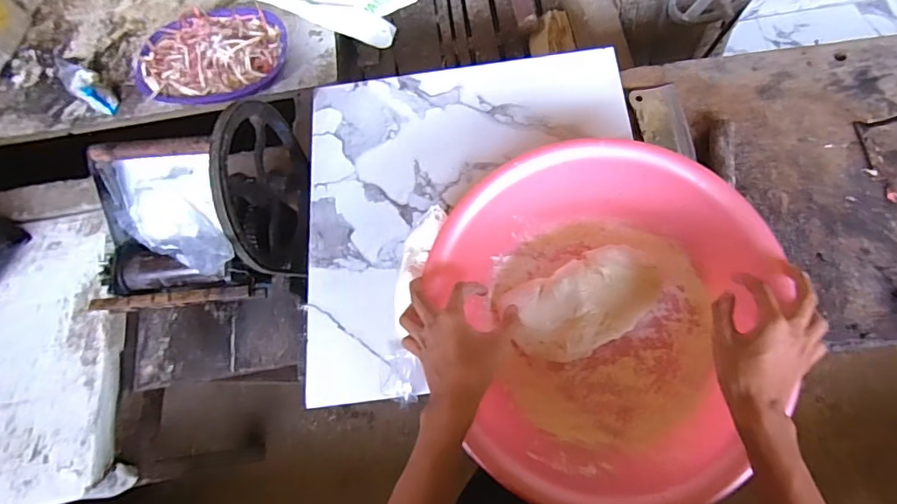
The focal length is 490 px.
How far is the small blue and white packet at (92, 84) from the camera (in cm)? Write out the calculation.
Edge pixels: (57, 66), (119, 107)
Real size ≈ 15.5 cm
Size in the image = sqrt((119 - 57)^2 + (107 - 66)^2) = 74 px
Distance = focal length * real size / size in the image = 490 * 15.5 / 74 = 102.6 cm
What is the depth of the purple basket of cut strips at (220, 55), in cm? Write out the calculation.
Edge pixels: (134, 67), (287, 47)
Real size ≈ 31.6 cm
Size in the image = sqrt((287 - 134)^2 + (67 - 47)^2) = 154 px
Distance = focal length * real size / size in the image = 490 * 31.6 / 154 = 100.5 cm
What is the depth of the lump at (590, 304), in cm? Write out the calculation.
Edge pixels: (511, 342), (658, 271)
Real size ≈ 20.6 cm
Size in the image = sqrt((658 - 511)^2 + (342 - 271)^2) = 163 px
Distance = focal length * real size / size in the image = 490 * 20.6 / 163 = 61.9 cm
